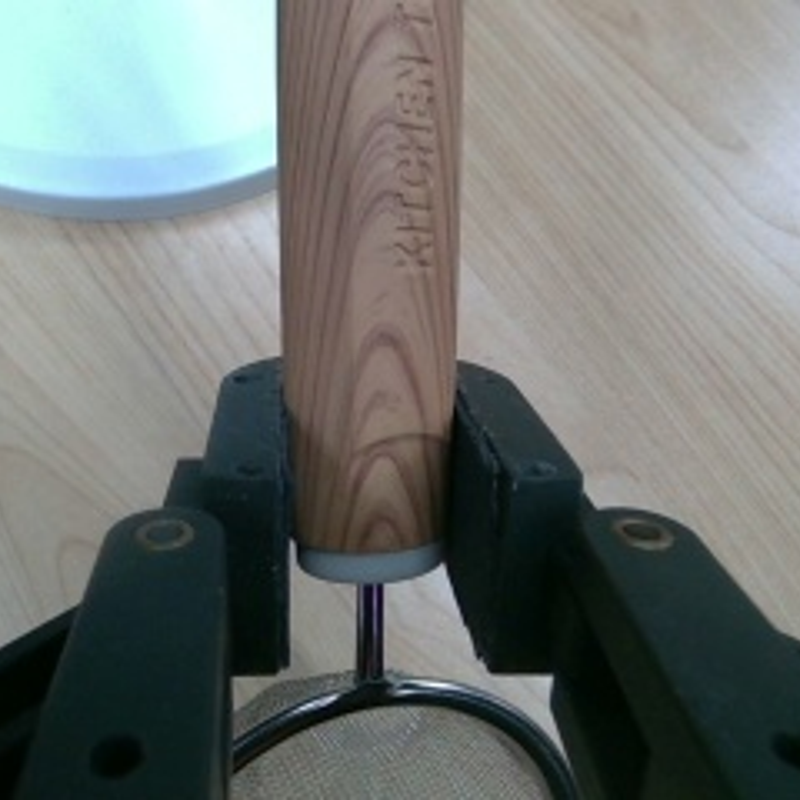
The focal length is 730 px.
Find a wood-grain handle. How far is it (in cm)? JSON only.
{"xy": [371, 51], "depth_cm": 8.2}
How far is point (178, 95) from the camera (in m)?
0.19
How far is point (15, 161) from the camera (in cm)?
18.1
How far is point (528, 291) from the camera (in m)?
0.20
